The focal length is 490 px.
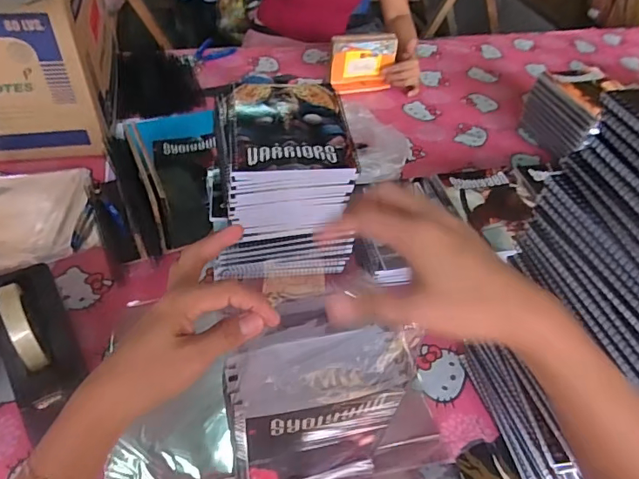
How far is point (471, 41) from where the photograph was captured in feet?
4.761

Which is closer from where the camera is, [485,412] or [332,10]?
[485,412]

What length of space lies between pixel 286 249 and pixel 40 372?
1.087 ft

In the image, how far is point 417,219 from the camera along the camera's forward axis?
0.312 m

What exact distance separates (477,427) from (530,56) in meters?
1.189

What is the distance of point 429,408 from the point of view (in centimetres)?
62.7

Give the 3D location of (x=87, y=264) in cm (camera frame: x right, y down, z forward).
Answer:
(-35.7, 3.8, 75.0)

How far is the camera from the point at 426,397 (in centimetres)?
63.6

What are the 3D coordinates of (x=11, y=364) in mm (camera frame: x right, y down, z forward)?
(-343, 139, 542)

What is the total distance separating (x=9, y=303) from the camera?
536mm

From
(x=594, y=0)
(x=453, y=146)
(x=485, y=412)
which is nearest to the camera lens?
(x=485, y=412)

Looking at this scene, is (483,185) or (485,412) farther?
(483,185)

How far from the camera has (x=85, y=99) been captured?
838mm

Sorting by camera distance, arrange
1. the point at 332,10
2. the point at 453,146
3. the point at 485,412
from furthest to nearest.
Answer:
the point at 332,10
the point at 453,146
the point at 485,412

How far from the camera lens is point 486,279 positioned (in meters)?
0.287

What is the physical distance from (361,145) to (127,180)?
0.464m

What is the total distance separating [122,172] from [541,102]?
867 mm

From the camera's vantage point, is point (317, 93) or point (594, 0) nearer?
point (317, 93)

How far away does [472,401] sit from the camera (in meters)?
0.639

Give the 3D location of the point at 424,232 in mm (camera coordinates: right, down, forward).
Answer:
(66, -5, 305)

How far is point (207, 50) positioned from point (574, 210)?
110.3 cm

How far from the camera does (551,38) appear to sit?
4.960ft

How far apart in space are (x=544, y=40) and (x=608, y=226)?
1337 millimetres
